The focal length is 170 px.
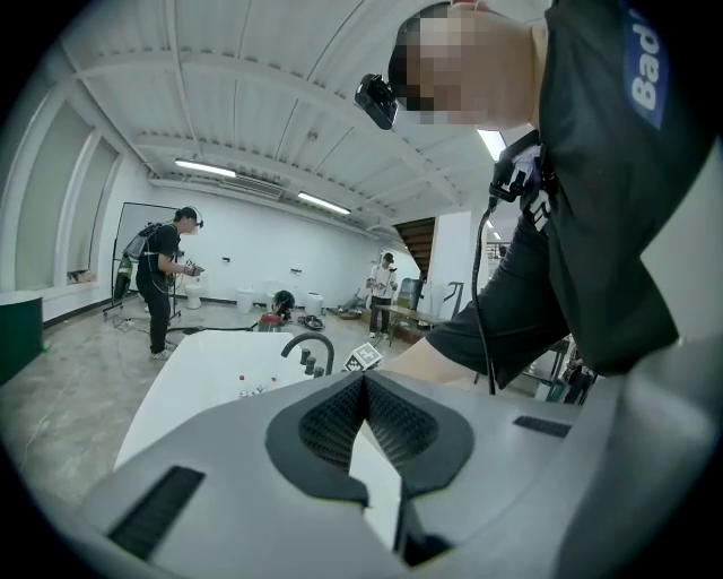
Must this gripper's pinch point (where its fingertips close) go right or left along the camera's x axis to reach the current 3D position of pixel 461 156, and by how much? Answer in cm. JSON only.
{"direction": "right", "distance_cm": 136.3}

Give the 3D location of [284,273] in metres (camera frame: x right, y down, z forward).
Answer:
(-2.063, -0.413, 4.276)

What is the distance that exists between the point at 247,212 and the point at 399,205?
12.082 ft

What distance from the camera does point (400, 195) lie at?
131.15 inches

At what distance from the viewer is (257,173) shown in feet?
9.257

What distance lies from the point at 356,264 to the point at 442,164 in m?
3.822

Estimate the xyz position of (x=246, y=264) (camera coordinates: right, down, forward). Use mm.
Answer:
(-2820, -603, 3698)

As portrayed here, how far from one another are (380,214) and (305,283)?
271.7cm

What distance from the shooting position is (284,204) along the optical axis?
3727 millimetres

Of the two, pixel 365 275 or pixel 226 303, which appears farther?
pixel 365 275

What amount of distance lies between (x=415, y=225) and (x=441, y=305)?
2.106m

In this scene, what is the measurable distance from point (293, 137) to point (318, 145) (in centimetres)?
38.6

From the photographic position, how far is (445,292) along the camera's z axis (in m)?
3.364

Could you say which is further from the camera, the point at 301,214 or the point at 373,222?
the point at 373,222

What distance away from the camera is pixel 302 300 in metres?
4.666

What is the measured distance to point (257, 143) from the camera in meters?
1.935

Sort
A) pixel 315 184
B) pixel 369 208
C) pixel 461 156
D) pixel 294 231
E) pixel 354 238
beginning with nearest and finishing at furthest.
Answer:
pixel 461 156 < pixel 315 184 < pixel 369 208 < pixel 294 231 < pixel 354 238

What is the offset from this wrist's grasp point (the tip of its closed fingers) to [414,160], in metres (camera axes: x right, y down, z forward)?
(0.686, -1.777, 1.807)

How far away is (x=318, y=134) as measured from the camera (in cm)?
182.5

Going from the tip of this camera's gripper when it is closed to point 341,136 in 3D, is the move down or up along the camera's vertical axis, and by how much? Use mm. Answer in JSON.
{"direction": "up", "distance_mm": 2128}

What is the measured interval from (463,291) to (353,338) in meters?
2.055

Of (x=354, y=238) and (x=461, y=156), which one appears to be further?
(x=354, y=238)

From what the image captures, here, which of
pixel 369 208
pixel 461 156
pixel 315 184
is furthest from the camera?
pixel 369 208

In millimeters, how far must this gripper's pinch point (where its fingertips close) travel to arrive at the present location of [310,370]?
876

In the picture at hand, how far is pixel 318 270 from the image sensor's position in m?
4.807

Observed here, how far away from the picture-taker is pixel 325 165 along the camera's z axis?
2.609 meters

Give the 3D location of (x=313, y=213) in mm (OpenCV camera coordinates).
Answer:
(-1289, -2005, 4221)
